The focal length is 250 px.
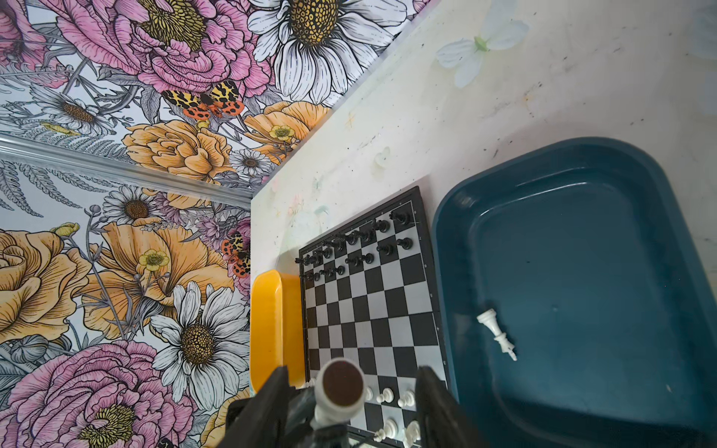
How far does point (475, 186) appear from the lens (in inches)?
10.10

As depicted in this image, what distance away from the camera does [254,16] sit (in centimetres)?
41.1

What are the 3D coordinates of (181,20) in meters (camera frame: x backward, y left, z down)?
(-0.406, 0.274, -0.329)

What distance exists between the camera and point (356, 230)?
0.397 metres

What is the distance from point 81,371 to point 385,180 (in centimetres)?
78.5

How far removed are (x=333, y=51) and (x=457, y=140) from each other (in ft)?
1.014

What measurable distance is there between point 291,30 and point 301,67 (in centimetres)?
6.9

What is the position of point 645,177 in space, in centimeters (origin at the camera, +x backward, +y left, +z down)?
(-17.1, -20.1, -3.9)

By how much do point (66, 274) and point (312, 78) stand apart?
2.349ft

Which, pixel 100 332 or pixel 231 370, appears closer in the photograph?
pixel 100 332

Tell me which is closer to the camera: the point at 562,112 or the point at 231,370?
the point at 562,112

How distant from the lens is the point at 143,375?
0.636 meters

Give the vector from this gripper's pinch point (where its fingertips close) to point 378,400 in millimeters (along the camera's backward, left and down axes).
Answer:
(-253, -39, 160)

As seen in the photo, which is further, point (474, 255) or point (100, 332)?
point (100, 332)

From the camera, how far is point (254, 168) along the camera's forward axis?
797mm

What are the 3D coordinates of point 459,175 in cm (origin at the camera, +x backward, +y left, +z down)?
(-32.9, -14.2, -7.6)

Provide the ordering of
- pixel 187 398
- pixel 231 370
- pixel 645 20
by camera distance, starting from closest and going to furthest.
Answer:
pixel 645 20 < pixel 187 398 < pixel 231 370

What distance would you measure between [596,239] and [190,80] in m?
0.673

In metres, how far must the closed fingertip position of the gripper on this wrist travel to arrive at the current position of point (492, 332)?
0.239

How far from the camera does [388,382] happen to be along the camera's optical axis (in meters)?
0.348

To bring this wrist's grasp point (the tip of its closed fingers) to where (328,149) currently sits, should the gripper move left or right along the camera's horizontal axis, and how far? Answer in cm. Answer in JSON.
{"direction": "left", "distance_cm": 5.1}

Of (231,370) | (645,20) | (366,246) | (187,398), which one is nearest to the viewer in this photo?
(645,20)

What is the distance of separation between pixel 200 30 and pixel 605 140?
22.18 inches

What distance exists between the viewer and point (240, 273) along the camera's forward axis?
0.862 m

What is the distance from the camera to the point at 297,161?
67.0 centimetres

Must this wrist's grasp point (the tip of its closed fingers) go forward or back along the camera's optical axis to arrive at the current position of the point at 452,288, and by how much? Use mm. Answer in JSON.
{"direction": "forward", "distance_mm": 175}

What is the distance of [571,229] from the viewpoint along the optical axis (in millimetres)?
237
